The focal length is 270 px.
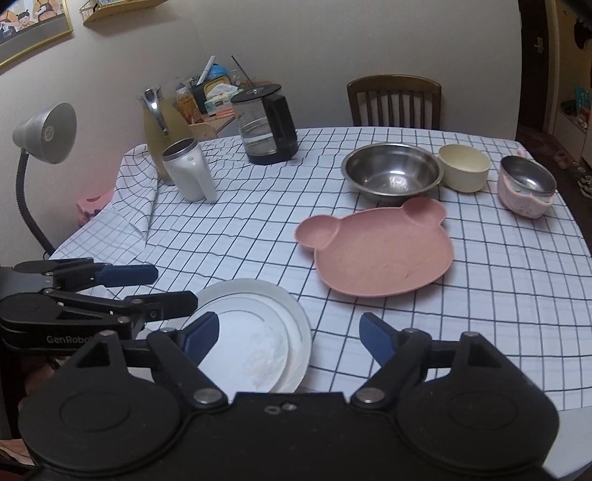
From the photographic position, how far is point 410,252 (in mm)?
371

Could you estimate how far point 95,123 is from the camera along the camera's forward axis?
0.730m

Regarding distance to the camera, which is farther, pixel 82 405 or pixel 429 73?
pixel 429 73

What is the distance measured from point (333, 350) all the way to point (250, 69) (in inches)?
55.06

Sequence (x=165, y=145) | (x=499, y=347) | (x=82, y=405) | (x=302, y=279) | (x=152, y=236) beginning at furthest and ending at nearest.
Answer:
(x=165, y=145) > (x=152, y=236) > (x=302, y=279) > (x=499, y=347) > (x=82, y=405)

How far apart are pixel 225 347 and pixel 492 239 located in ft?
1.394

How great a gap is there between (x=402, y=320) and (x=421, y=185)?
281 millimetres

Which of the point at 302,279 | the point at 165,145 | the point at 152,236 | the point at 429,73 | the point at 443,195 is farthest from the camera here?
the point at 429,73

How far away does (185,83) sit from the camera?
1.059m

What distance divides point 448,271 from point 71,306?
40.5cm

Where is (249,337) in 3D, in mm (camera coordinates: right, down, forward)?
(-50, 105, 327)

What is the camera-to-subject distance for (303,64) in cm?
110.6

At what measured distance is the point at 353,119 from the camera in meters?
1.194

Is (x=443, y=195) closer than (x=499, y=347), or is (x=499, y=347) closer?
(x=499, y=347)

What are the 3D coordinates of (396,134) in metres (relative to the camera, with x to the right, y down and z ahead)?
(0.278, -0.309, 0.637)

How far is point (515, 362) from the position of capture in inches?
8.79

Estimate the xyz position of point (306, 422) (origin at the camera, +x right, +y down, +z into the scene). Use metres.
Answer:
(0.003, 0.035, 0.049)

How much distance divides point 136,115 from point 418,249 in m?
1.111

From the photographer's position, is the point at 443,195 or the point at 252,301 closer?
the point at 252,301

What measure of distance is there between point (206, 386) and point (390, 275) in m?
0.334

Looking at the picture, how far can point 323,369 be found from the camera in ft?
0.954

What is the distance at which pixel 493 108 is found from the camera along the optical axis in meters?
0.921

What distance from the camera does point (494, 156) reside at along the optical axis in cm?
49.7
